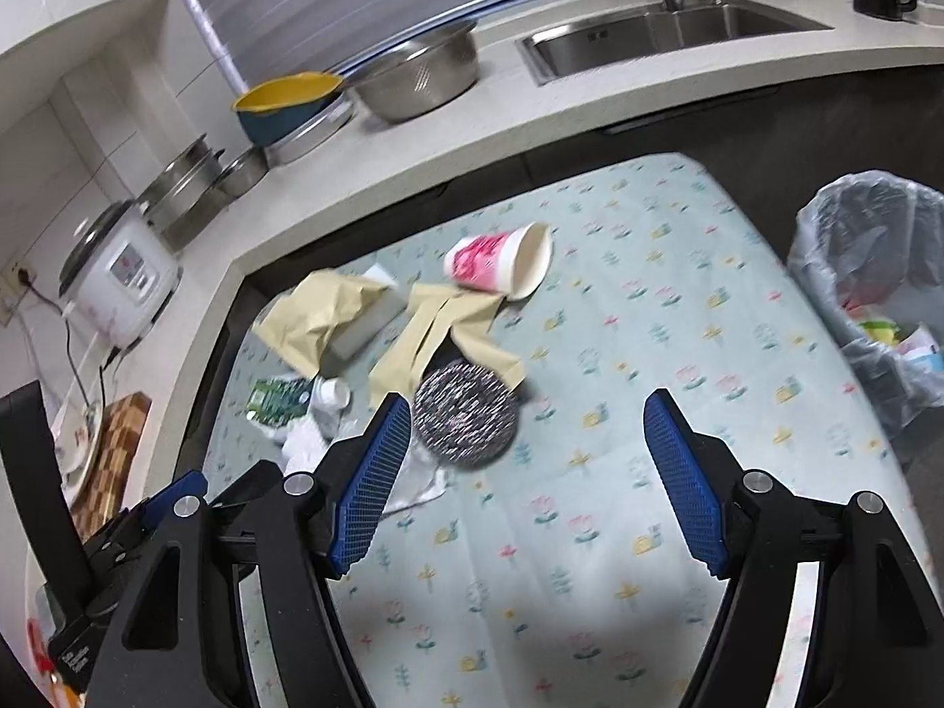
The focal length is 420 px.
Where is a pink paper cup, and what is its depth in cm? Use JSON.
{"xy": [511, 263], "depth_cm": 35.7}
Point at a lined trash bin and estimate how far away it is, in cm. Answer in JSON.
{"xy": [882, 241], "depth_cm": 35.8}
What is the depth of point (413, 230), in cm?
58.9
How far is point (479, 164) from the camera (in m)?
0.53
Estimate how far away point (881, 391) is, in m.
0.23
